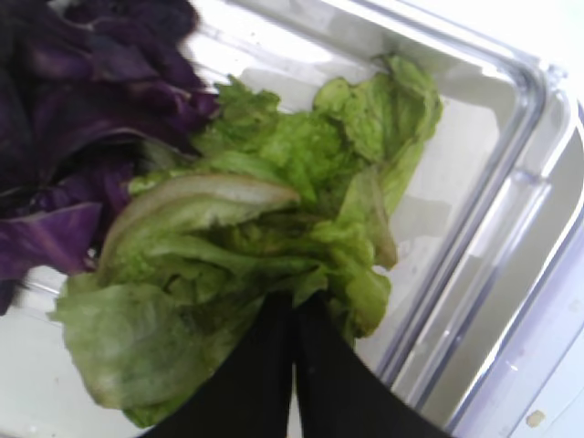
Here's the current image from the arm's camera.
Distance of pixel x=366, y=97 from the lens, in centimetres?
~13 centimetres
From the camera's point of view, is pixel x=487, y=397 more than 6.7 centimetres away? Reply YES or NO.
YES
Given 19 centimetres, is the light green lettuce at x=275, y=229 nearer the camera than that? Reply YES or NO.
YES
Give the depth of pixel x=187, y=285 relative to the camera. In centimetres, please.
~12 centimetres
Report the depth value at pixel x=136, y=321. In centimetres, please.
~12 centimetres
